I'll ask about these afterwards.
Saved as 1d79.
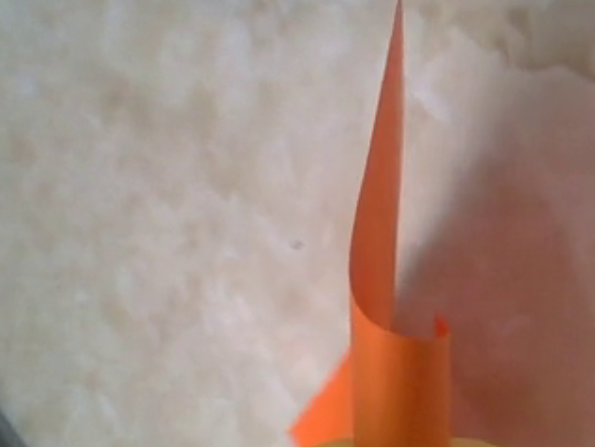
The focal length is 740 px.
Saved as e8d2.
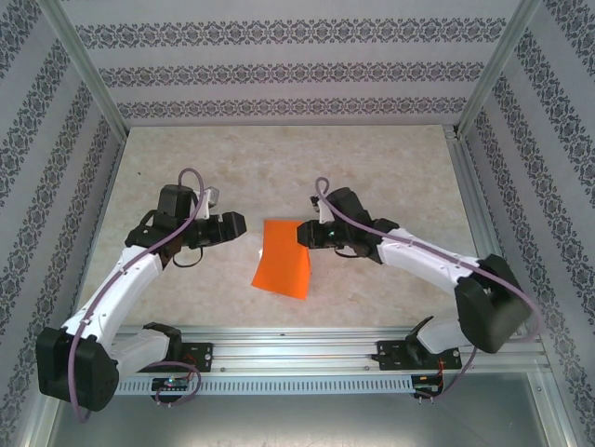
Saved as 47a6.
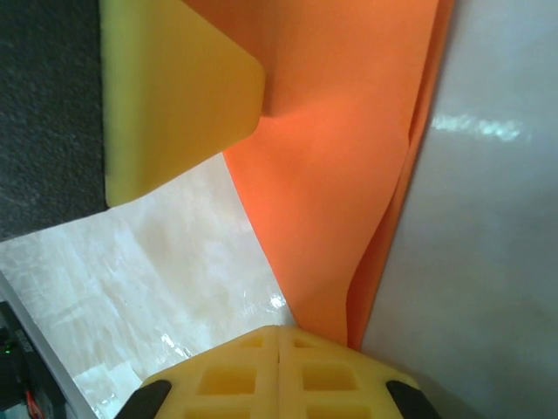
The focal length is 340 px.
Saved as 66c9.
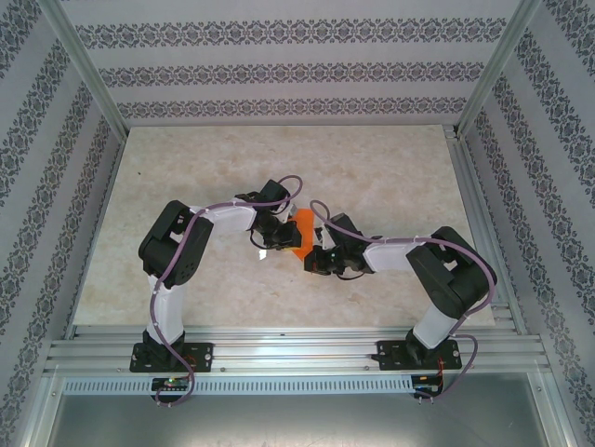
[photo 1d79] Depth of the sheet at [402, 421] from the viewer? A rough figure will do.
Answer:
0.07 metres
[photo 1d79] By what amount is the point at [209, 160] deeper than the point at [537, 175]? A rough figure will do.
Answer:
0.12 metres
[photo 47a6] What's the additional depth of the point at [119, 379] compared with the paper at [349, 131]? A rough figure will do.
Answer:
0.12 metres
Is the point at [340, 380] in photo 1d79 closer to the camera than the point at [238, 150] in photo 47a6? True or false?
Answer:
false
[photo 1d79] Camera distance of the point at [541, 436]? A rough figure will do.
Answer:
0.21 metres
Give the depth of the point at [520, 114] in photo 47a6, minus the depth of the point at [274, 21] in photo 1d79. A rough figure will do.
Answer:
-0.26 metres
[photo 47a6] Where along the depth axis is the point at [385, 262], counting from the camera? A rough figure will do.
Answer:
0.07 metres
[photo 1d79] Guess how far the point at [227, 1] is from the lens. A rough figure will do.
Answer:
0.34 metres
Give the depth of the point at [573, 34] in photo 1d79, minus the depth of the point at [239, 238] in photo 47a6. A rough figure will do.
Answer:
0.12 metres
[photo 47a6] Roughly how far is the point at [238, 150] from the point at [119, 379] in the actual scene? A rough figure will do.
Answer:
0.17 metres
